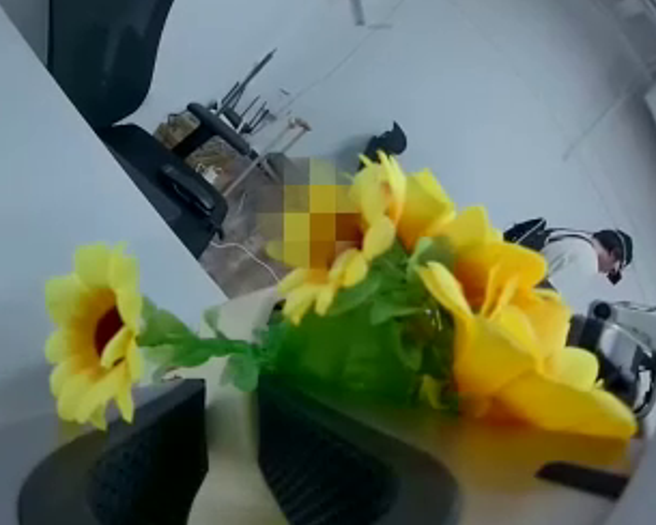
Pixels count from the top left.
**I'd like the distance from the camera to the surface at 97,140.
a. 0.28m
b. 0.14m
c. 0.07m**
a.

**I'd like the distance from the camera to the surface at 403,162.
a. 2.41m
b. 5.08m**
a.

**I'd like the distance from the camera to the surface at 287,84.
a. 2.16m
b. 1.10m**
a.

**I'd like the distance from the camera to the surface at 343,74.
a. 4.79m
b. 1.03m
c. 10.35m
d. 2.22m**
d.

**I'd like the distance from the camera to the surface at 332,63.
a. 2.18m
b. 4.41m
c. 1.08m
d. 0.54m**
a.

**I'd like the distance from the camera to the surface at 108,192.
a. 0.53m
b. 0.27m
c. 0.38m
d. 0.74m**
b.

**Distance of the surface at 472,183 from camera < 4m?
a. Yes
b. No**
a.

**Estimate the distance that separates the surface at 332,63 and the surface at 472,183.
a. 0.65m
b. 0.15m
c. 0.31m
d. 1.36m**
d.

